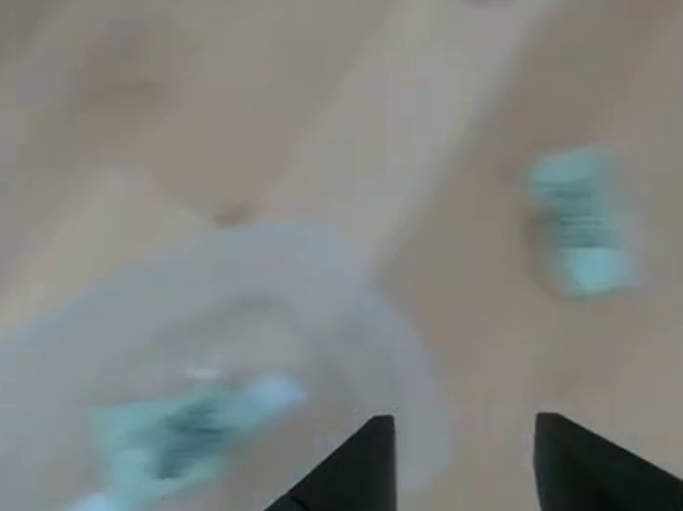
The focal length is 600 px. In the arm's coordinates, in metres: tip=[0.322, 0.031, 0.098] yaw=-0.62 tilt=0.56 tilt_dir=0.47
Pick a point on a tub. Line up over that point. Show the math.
Tub: at (210, 389)
Spot straight below the gripper: (351, 423)
Error right in the picture ≈ -0.048 m
Error up in the picture ≈ 0.011 m
Picture right, in the arm's axes = (cos(yaw), sin(yaw)) = (cos(-0.62), sin(-0.62)) = (0.814, -0.581)
Picture up, in the arm's axes = (-sin(yaw), cos(yaw)) = (0.581, 0.814)
Move = error right · picture right + error up · picture up = -0.048 · (0.814, -0.581) + 0.011 · (0.581, 0.814) = (-0.033, 0.037) m
Target = tip + move = (0.322, 0.031) + (-0.033, 0.037) = (0.289, 0.068) m
Distance to move = √((-0.033)² + 0.037²) = 0.050 m
Lined up already (within 0.02 m)? 0.050 ≥ 0.02, so no
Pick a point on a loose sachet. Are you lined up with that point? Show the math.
Loose sachet: at (578, 223)
Spot straight below the gripper: (351, 423)
Error right in the picture ≈ 0.095 m
Error up in the picture ≈ 0.081 m
Picture right, in the arm's axes = (cos(yaw), sin(yaw)) = (cos(-0.62), sin(-0.62)) = (0.814, -0.581)
Picture up, in the arm's axes = (-sin(yaw), cos(yaw)) = (0.581, 0.814)
Move = error right · picture right + error up · picture up = 0.095 · (0.814, -0.581) + 0.081 · (0.581, 0.814) = (0.124, 0.011) m
Target = tip + move = (0.322, 0.031) + (0.124, 0.011) = (0.446, 0.042) m
Distance to move = √(0.124² + 0.011²) = 0.124 m
Lined up (within 0.02 m)? 0.124 ≥ 0.02, so no
